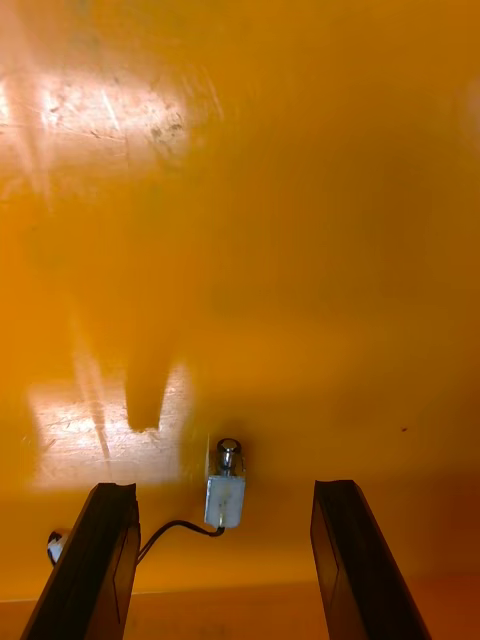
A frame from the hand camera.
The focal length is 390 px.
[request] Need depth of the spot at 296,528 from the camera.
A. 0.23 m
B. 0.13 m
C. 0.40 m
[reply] B
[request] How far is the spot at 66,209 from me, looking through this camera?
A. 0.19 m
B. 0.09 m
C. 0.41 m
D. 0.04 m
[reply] B
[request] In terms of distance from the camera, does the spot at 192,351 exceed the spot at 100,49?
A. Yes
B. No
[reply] A
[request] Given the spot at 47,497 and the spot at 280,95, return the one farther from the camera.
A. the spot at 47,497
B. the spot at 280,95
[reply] A
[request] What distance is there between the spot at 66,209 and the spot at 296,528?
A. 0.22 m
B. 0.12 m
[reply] B
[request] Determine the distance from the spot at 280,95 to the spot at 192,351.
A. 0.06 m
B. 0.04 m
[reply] A
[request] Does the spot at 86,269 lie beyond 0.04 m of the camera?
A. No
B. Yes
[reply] B
